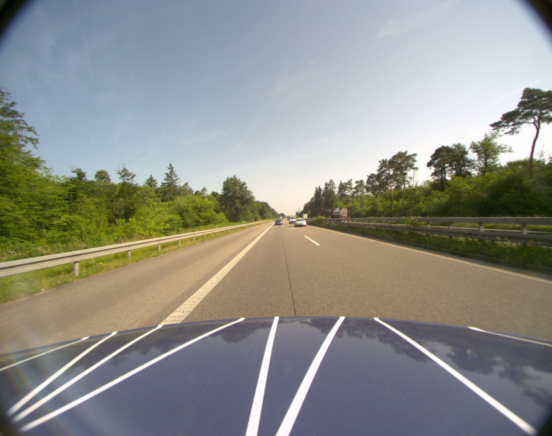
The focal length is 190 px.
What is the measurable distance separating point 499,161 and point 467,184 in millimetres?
25352

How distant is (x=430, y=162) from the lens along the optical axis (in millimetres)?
51515

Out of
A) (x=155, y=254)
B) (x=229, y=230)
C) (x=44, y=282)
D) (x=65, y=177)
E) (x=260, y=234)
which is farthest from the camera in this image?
(x=65, y=177)

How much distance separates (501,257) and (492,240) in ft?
3.88

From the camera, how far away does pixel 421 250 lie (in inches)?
356

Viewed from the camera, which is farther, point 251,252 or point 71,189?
point 71,189

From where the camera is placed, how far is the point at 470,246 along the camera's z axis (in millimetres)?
7445

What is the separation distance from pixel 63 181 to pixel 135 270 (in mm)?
40191

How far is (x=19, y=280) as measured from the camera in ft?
14.4

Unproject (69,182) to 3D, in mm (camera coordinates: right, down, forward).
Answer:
(-38898, -7035, 36270)

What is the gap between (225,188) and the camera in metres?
68.8

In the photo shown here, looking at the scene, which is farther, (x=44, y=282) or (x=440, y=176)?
(x=440, y=176)

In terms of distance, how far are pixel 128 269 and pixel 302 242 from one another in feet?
30.4

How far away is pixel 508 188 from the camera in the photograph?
2782 cm

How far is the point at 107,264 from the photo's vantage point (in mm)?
6963

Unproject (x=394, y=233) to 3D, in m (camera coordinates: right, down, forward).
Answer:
(7.70, 0.88, 12.72)

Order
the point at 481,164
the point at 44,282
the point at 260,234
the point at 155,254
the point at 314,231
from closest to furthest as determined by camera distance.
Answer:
the point at 44,282 → the point at 155,254 → the point at 260,234 → the point at 314,231 → the point at 481,164

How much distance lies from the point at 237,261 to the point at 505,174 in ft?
138

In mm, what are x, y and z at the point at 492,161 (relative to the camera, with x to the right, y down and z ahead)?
(52058, -14157, 46928)

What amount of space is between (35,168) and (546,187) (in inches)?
2252

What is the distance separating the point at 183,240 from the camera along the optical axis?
1194cm

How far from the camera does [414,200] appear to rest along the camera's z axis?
5346 centimetres

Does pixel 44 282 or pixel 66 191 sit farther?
pixel 66 191
